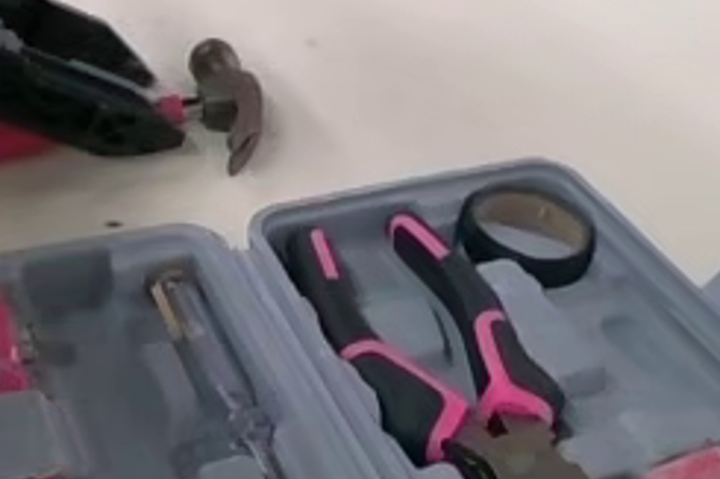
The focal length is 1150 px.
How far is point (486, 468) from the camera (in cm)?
28.4
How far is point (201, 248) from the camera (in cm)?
35.1
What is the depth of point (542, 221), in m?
0.375
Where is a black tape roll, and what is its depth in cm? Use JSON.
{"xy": [501, 210], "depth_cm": 37.6}
